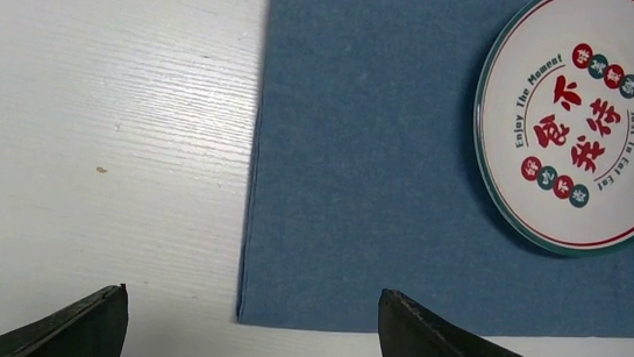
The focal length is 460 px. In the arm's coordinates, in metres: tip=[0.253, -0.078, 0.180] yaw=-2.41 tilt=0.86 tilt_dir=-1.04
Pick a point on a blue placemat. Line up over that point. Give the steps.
Blue placemat: pixel (370, 200)
Going straight down, the gripper lands at: (206, 258)
Gap right in the picture ≈ 0.116 m
Gap up in the picture ≈ 0.040 m
Picture right, in the arm's axes = (cos(yaw), sin(yaw)) = (cos(-2.41), sin(-2.41)) = (-0.744, -0.668)
Picture up, in the arm's axes = (-sin(yaw), cos(yaw)) = (0.668, -0.744)
Move = gap right × picture right + gap up × picture up = 0.116 × (-0.744, -0.668) + 0.040 × (0.668, -0.744) = (-0.060, -0.107) m
Goal = tip + move = (0.253, -0.078) + (-0.060, -0.107) = (0.193, -0.185) m
Distance to move = √((-0.060)² + (-0.107)²) = 0.123 m
Lined up before the move (within 0.02 m)? 0.123 ≥ 0.02, so no
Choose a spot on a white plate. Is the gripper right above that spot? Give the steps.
White plate: pixel (561, 134)
Going straight down, the gripper lands at: (206, 258)
Gap right in the picture ≈ 0.270 m
Gap up in the picture ≈ 0.092 m
Picture right, in the arm's axes = (cos(yaw), sin(yaw)) = (cos(-2.41), sin(-2.41)) = (-0.744, -0.668)
Picture up, in the arm's axes = (-sin(yaw), cos(yaw)) = (0.668, -0.744)
Move = gap right × picture right + gap up × picture up = 0.270 × (-0.744, -0.668) + 0.092 × (0.668, -0.744) = (-0.139, -0.249) m
Goal = tip + move = (0.253, -0.078) + (-0.139, -0.249) = (0.114, -0.327) m
Distance to move = √((-0.139)² + (-0.249)²) = 0.285 m
Lined up (within 0.02 m)? 0.285 ≥ 0.02, so no
